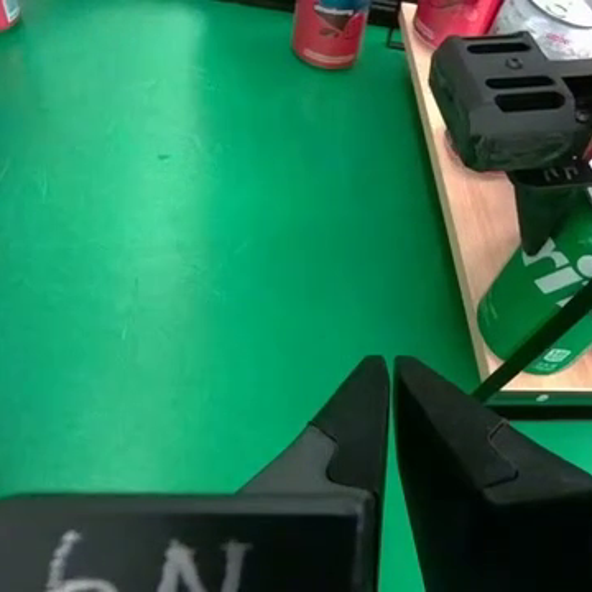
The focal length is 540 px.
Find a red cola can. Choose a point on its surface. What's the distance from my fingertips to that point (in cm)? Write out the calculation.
Where the fingertips would meet: pixel (400, 382), depth ≈ 10.9 cm
Red cola can: pixel (324, 33), depth ≈ 46.8 cm
Forward = object depth - fingertip depth = 46.8 - 10.9 = 35.9 cm
Right of the fingertips ≈ -3.1 cm
Down from the fingertips ≈ -24.5 cm
Distance = √(forward² + right² + down²) = √(35.9² + (-3.1)² + (-24.5)²) = 43.6 cm
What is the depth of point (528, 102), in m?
0.167
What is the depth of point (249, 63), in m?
0.482
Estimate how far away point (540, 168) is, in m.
0.190
